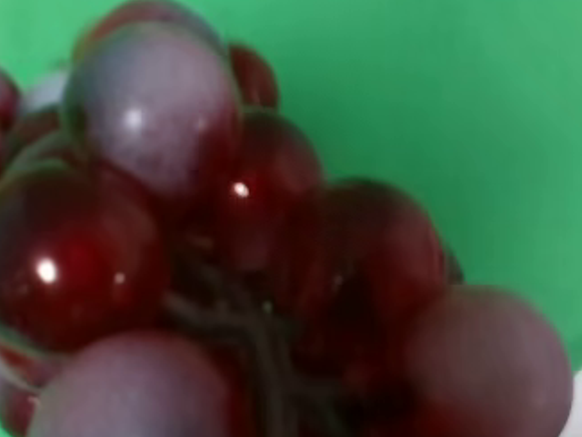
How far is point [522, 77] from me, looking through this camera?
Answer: roughly 0.466 m
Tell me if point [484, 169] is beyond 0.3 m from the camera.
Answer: yes
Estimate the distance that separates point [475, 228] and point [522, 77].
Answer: roughly 0.067 m
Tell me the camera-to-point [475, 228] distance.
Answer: roughly 0.459 m
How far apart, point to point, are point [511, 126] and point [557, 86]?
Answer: roughly 0.029 m
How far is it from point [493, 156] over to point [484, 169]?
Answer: roughly 0.007 m
